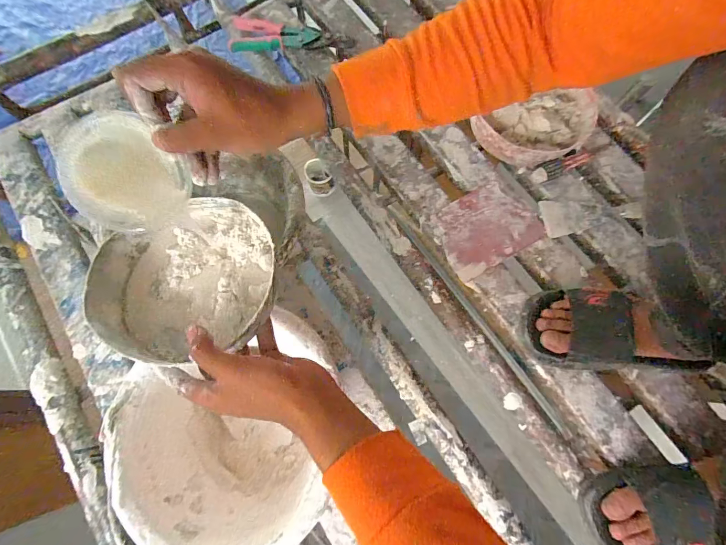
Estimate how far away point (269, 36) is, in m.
0.713
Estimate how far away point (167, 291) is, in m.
0.336
